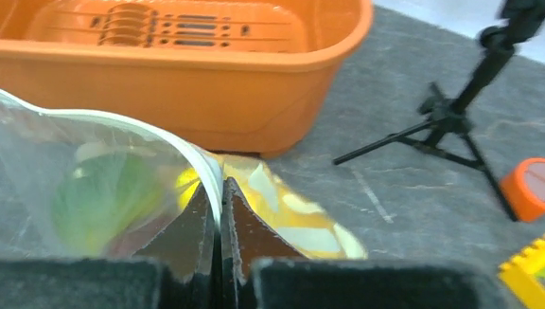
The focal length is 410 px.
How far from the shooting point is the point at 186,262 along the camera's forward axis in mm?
75

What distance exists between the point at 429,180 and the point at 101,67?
348 mm

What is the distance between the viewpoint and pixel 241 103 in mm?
338

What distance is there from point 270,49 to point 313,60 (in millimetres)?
221

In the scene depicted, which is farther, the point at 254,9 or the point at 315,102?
the point at 254,9

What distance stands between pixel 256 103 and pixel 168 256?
10.57 inches

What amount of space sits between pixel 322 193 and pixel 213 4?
0.295 metres

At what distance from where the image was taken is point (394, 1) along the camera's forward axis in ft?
2.053

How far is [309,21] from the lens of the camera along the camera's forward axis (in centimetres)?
50.4

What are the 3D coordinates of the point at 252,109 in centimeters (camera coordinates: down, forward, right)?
(-3.8, 34.7, -1.8)

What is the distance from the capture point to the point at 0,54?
268 millimetres

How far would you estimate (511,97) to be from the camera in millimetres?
545

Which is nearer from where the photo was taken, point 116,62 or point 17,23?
point 116,62

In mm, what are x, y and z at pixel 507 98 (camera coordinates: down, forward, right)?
(-71, 543, 291)

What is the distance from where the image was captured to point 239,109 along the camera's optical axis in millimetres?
346

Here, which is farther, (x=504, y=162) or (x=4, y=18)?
(x=504, y=162)

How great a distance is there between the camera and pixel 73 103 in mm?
333
